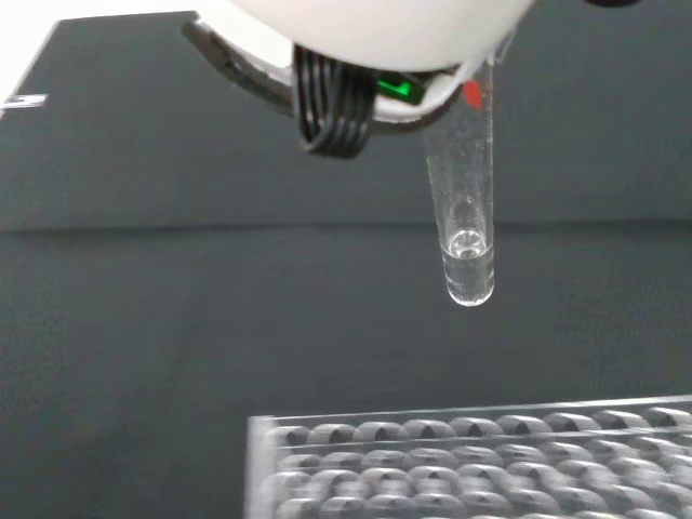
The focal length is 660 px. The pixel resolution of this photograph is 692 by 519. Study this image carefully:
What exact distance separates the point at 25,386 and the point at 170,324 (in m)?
0.11

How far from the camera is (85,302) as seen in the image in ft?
1.69

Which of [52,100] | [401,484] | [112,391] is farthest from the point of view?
[52,100]

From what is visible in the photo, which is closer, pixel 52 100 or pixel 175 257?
pixel 175 257

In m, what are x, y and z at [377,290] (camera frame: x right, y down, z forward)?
(0.021, 0.022, 0.489)

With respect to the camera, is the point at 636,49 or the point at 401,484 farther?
the point at 636,49

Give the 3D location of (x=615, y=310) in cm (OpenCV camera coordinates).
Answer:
(18.2, 3.4, 45.4)

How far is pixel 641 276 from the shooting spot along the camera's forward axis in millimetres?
470

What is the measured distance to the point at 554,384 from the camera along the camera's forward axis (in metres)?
0.42

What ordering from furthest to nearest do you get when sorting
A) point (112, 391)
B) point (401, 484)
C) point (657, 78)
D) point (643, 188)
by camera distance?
point (657, 78)
point (643, 188)
point (112, 391)
point (401, 484)

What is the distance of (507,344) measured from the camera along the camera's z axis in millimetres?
447

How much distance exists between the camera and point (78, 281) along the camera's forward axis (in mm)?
529

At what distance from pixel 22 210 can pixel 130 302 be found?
0.540 feet

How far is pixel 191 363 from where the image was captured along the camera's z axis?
468 mm

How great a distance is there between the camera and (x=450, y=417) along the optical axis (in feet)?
1.35

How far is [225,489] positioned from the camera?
0.41 metres

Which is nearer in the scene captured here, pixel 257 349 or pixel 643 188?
pixel 257 349

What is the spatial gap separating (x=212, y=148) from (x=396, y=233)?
0.673ft

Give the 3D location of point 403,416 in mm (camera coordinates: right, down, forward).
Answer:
(34, 98, 413)

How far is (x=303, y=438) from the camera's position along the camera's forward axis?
40.8 centimetres

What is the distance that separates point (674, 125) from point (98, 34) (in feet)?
2.02

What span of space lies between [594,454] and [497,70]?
0.39m

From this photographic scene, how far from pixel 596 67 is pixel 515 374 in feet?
1.13
